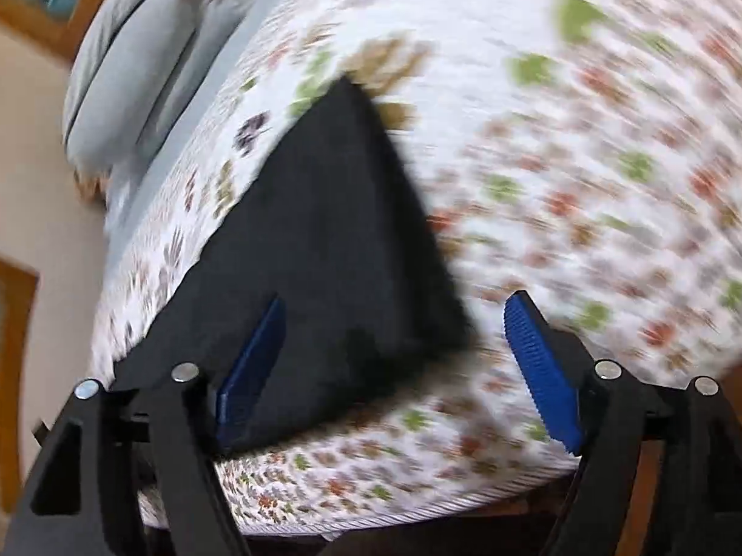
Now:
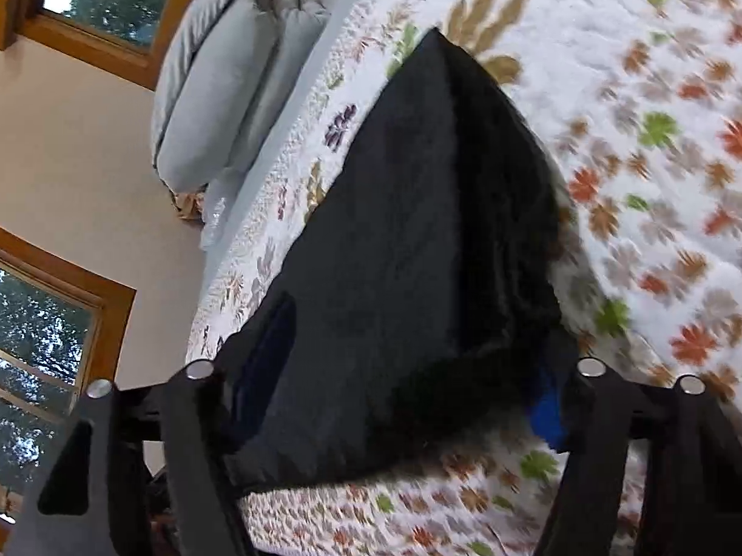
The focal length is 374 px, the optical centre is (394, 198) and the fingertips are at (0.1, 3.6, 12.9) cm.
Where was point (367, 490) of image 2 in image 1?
[285, 453]
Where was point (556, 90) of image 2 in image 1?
[435, 143]
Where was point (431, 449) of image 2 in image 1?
[348, 411]
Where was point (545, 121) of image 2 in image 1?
[423, 167]
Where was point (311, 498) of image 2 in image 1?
[235, 469]
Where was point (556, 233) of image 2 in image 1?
[430, 252]
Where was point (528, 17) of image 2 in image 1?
[426, 75]
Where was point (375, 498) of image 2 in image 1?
[292, 458]
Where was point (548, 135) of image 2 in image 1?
[424, 178]
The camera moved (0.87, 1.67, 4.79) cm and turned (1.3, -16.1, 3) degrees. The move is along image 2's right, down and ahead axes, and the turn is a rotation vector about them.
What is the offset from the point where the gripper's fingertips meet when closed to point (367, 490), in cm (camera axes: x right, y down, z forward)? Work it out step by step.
Match in image 1: (285, 453)
Lens distortion: too large to triangulate
Depth ≈ 15.8 cm
Right of the camera ≈ -1.4 cm
Down from the camera ≈ 15.9 cm
Offset = (right, down, depth) - fingertips = (-1.4, 15.9, 15.8) - (0.1, 3.6, 12.9) = (-1.5, 12.3, 2.9) cm
Between the fingers? no
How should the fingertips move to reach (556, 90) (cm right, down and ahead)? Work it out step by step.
Match in image 1: (435, 143)
Lens distortion: too large to triangulate
Depth ≈ 13.9 cm
Right of the camera ≈ 6.7 cm
Down from the camera ≈ -4.5 cm
Offset = (right, down, depth) - fingertips = (6.7, -4.5, 13.9) - (0.1, 3.6, 12.9) = (6.6, -8.1, 1.0) cm
Between the fingers? no
